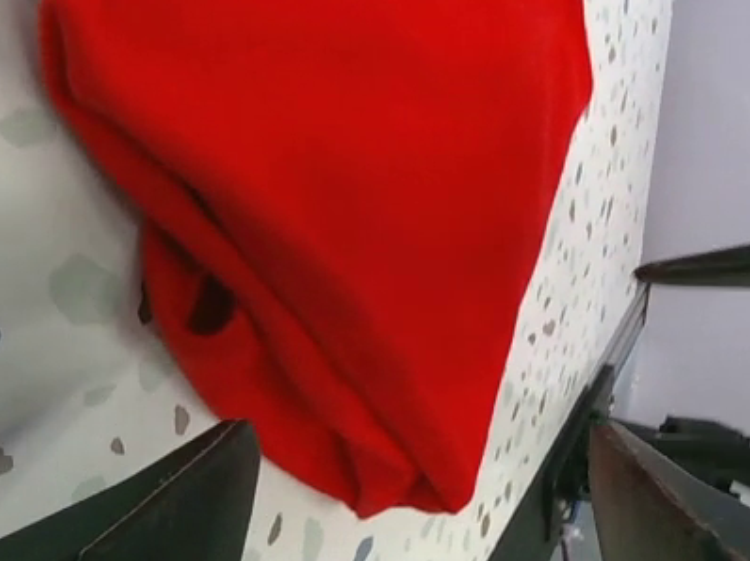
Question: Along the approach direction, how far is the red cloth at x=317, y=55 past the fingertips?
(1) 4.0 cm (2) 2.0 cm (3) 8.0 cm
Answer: 3

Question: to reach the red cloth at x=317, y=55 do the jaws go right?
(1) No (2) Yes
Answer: 1

